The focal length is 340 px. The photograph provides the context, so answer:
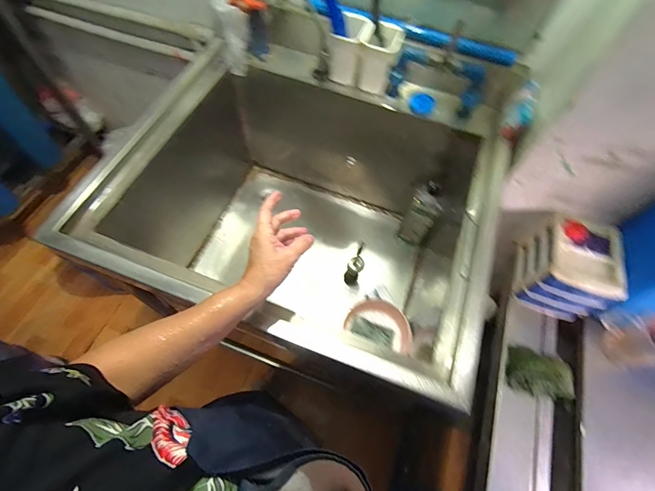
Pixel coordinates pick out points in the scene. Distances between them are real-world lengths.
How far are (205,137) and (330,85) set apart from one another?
1.083 feet

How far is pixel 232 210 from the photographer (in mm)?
1036

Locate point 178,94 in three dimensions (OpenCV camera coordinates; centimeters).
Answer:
(-30.8, -31.2, 70.5)

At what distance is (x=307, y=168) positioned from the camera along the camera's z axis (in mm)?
1133

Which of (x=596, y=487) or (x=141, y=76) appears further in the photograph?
(x=141, y=76)

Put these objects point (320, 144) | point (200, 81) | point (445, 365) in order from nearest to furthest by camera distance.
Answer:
point (445, 365), point (200, 81), point (320, 144)

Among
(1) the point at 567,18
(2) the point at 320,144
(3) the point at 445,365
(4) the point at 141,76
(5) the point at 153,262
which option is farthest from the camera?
(4) the point at 141,76

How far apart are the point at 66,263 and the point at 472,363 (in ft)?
5.113

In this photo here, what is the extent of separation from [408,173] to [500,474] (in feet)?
2.503

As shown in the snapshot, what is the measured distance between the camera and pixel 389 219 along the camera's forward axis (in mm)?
1059

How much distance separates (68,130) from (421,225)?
1.479 metres

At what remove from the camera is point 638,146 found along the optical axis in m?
0.570

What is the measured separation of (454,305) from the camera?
1.820ft

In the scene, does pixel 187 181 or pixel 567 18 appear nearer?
pixel 567 18

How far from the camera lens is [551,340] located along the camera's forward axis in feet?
2.508

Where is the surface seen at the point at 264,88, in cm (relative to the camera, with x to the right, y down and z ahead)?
(-16.2, -40.3, 87.2)

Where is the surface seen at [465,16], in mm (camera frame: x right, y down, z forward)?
(320, -531, 791)

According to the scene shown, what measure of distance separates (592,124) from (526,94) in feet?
0.487

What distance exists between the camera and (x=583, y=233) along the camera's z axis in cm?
69.9

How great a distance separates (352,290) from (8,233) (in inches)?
55.32

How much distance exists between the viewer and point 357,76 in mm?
760

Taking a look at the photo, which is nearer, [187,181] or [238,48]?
[238,48]

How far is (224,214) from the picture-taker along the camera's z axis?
40.80 inches
